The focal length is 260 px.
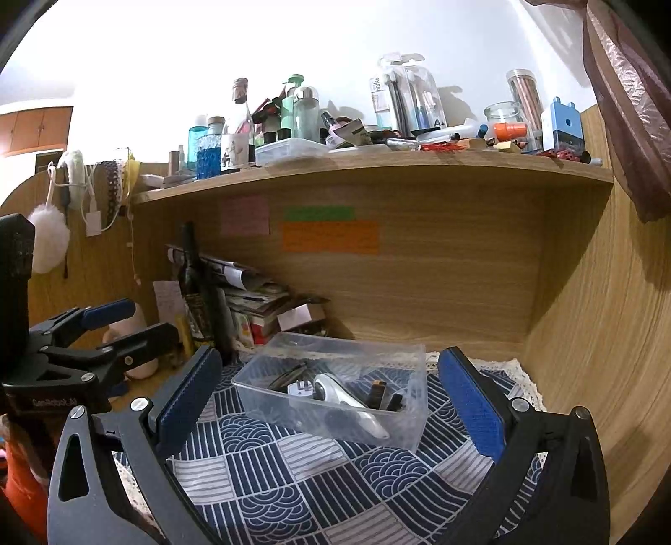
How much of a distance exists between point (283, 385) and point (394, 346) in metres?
0.189

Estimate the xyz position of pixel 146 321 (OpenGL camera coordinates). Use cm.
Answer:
(-39.0, -9.4, -45.0)

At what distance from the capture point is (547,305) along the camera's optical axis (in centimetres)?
30.9

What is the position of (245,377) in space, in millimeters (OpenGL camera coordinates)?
(-120, -142, -338)

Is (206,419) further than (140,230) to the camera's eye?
No

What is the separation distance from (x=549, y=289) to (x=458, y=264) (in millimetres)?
174

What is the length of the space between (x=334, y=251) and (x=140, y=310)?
1.333ft

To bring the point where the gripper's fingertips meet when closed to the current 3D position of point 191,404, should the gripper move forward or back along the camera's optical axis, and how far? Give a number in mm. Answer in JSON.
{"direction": "back", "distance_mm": 53}

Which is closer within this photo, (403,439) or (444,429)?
(403,439)

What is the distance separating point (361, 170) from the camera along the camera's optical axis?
0.814 ft

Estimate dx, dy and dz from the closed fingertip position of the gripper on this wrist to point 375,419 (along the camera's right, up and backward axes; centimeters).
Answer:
(5.2, -12.3, -12.9)

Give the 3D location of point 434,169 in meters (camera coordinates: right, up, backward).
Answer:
(0.106, 0.110, -0.230)

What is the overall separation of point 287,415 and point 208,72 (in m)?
0.838

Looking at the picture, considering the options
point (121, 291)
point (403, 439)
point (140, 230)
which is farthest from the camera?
point (140, 230)

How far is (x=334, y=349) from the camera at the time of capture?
0.435 meters

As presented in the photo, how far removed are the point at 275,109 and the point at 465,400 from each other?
49.6 cm

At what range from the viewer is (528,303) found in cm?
37.4

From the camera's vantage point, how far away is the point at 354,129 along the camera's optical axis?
0.211m

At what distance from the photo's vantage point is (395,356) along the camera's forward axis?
1.336 feet

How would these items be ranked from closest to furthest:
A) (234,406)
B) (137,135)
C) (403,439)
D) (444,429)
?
1. (403,439)
2. (444,429)
3. (234,406)
4. (137,135)

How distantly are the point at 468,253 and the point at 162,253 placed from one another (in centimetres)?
62.0

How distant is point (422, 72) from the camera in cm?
30.9

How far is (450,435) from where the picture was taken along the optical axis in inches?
10.78

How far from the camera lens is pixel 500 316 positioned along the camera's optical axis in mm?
403

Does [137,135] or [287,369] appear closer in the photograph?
[287,369]

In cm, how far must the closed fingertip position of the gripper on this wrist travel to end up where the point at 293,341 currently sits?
33.5

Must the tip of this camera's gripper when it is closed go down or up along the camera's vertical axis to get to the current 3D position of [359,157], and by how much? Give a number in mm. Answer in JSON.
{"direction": "up", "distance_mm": 152}
